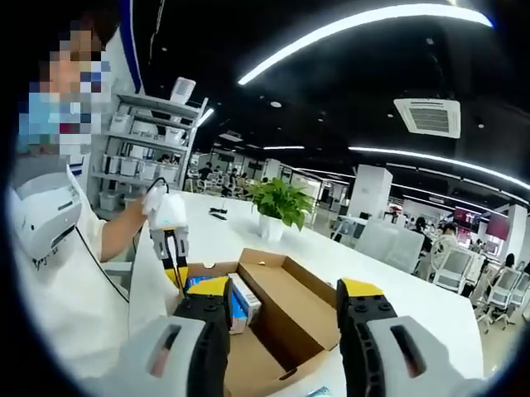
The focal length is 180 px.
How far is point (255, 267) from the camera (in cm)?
41.7
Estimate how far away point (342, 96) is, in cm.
234.1
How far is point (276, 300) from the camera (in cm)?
29.0
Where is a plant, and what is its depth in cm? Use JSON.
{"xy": [278, 200], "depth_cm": 88.1}
